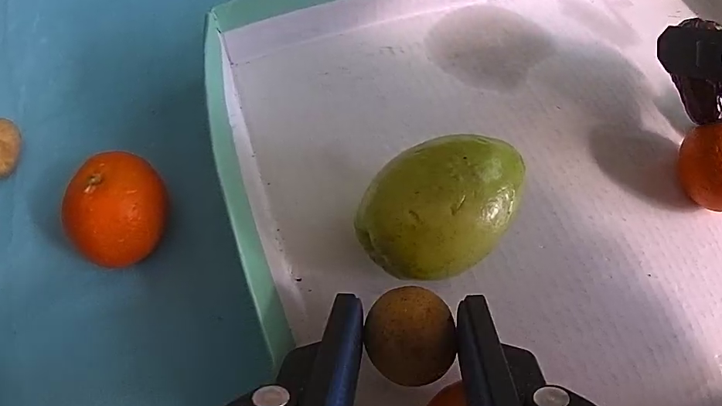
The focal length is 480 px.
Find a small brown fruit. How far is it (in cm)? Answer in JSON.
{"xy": [410, 346], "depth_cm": 11.1}
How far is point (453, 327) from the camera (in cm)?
11.6
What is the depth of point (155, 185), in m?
0.139
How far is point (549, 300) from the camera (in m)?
0.147
